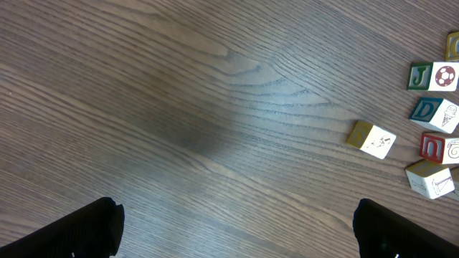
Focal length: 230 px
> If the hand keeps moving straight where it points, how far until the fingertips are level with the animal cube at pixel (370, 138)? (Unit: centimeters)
approx. 15.0 cm
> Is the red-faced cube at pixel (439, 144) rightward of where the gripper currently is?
yes
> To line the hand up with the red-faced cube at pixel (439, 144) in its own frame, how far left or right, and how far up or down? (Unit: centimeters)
24.0 cm right, then 5.9 cm down
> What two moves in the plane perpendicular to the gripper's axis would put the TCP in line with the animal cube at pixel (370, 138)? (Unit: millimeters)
152 mm right, then 47 mm down
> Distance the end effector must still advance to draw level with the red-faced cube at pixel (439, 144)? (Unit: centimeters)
approx. 16.0 cm
